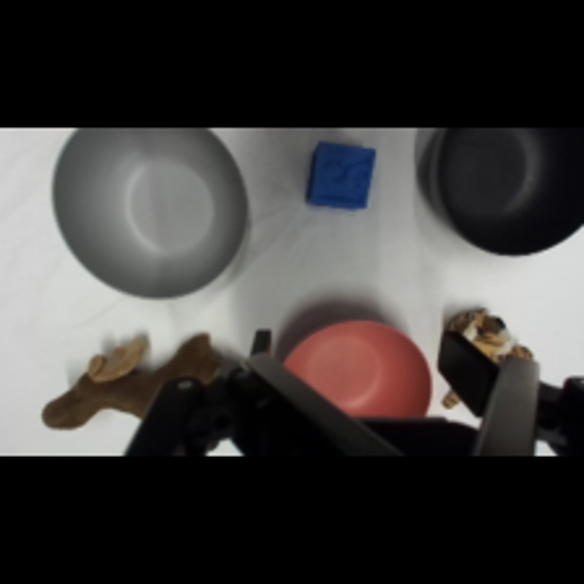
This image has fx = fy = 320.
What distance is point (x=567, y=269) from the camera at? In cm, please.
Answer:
~39.2 centimetres
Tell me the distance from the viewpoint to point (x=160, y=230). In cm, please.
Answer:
~35.1 centimetres
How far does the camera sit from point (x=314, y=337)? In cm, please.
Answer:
~37.0 centimetres
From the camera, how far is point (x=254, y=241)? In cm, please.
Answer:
~36.2 centimetres
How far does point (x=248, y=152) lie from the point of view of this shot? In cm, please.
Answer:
~34.0 centimetres
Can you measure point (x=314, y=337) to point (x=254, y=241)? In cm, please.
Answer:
~13.2 centimetres
